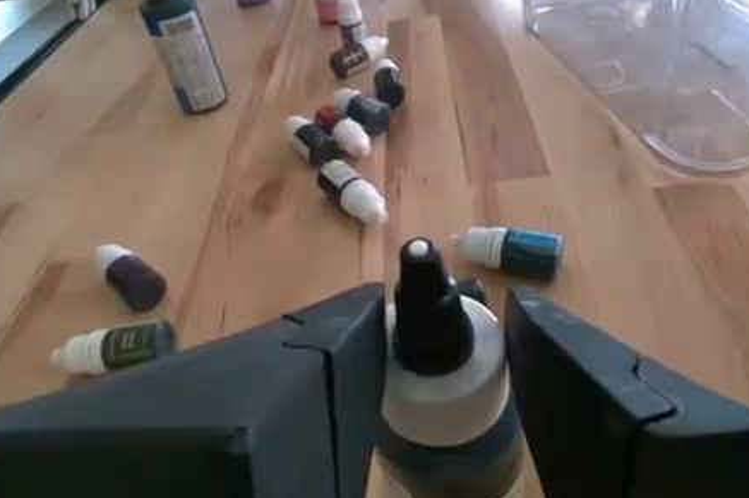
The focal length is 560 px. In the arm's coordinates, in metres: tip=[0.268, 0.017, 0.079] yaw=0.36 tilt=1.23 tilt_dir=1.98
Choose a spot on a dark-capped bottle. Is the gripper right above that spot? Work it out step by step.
Dark-capped bottle: pixel (431, 375)
Spot straight below the gripper: (453, 305)
Error right in the picture ≈ -0.006 m
Error up in the picture ≈ -0.015 m
Picture right, in the arm's axes = (cos(yaw), sin(yaw)) = (cos(0.36), sin(0.36)) = (0.936, 0.352)
Picture up, in the arm's axes = (-sin(yaw), cos(yaw)) = (-0.352, 0.936)
Move = error right × picture right + error up × picture up = -0.006 × (0.936, 0.352) + (-0.015) × (-0.352, 0.936) = (0.000, -0.016) m
New position = tip + move = (0.268, 0.017) + (0.000, -0.016) = (0.268, 0.001) m
Length of the move = √(0.000² + (-0.016)²) = 0.016 m
Lined up (within 0.02 m)? 0.016 < 0.02, so yes
